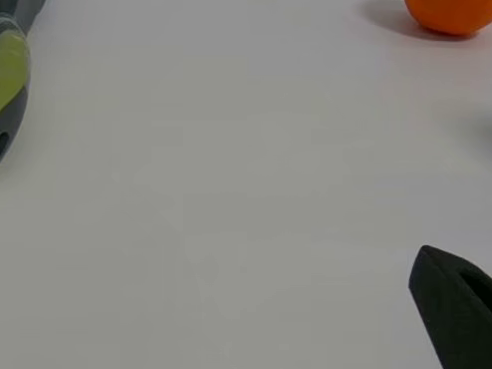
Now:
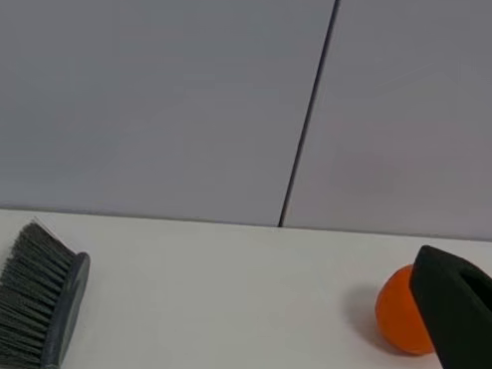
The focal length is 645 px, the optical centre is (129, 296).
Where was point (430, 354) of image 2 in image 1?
[472, 40]
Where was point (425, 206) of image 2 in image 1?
out of view
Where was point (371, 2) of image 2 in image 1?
out of view
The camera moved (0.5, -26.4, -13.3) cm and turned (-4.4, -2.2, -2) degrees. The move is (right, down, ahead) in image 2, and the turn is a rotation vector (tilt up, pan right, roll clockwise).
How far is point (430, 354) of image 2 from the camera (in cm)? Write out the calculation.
Same point in image 1: (472, 40)
Lens distortion: small
Without the rotation = (472, 40) rotated by (4.4, 2.2, 2) degrees = (527, -12)
Parallax in y = -12 - 354 = -366 px
Pixels from centre = -12 - 296 = -308 px
Depth = (focal length · move down - pixels from centre · move ahead) / parallax = (645 · (-26.4) - (-308) · (-13.3)) / (-366) = (-17028 - 4096.4) / (-366) = -21124.4 / (-366) = 57.7 cm
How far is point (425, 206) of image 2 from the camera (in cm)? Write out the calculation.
Same point in image 1: out of view, so can't triangulate
Estimated depth ≈ 64.8 cm
